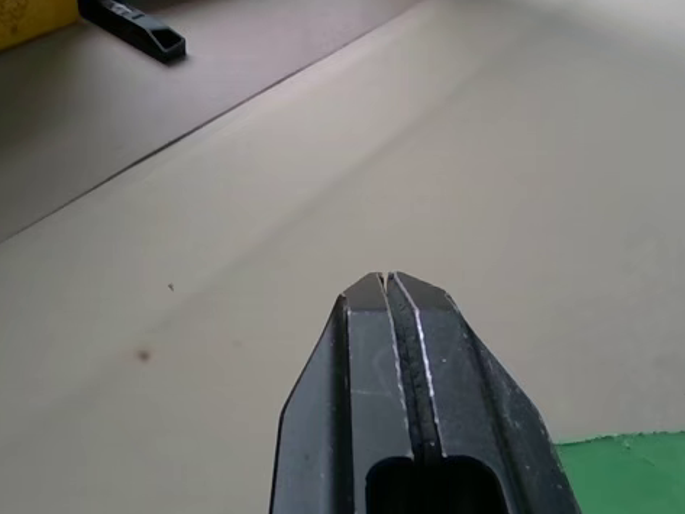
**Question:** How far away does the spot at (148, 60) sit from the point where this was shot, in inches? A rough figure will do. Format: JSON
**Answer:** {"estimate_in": 9}

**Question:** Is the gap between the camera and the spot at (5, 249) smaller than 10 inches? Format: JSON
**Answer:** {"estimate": true}

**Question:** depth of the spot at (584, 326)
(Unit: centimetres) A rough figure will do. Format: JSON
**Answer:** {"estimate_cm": 18}

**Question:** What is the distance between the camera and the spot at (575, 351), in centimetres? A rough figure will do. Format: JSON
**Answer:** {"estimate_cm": 17}

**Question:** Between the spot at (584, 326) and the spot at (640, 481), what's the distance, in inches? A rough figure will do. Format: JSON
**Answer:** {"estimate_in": 2}

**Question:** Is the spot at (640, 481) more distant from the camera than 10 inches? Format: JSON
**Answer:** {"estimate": false}

